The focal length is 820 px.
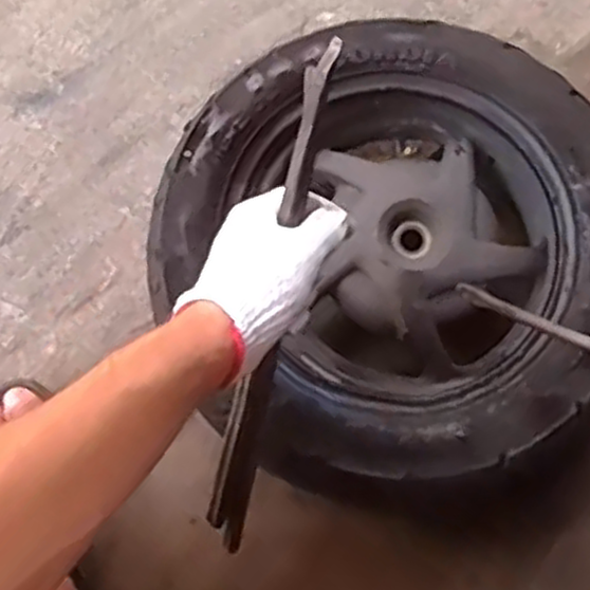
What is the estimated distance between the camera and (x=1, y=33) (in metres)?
0.942

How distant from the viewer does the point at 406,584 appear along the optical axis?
2.373ft

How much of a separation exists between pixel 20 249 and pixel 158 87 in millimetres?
225

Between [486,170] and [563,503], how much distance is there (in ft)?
0.970

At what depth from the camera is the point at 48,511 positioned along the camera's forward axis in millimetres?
383

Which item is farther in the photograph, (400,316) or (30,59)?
(30,59)

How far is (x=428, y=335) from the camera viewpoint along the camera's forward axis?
2.133 ft

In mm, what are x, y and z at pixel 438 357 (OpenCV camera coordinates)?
(115, 48, 652)

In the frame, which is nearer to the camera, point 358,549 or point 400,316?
point 400,316

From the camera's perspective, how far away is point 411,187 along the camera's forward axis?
0.701 metres

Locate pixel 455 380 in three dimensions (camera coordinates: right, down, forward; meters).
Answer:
(0.132, 0.068, 0.671)

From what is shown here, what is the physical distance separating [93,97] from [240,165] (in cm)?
28.2

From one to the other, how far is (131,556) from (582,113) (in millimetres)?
530

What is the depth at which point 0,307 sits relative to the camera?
813mm

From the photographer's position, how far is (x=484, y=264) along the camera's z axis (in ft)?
2.218

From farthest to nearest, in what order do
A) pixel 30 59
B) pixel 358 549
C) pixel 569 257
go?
pixel 30 59, pixel 358 549, pixel 569 257

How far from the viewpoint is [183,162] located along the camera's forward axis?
2.201 feet

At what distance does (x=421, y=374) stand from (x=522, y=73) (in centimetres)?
26.5

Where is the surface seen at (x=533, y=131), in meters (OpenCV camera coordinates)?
(0.199, -0.136, 0.659)

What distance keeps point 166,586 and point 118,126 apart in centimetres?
45.4

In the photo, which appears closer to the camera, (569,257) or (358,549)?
(569,257)

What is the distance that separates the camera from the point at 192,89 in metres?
0.865

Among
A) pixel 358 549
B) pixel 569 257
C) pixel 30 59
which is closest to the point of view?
pixel 569 257
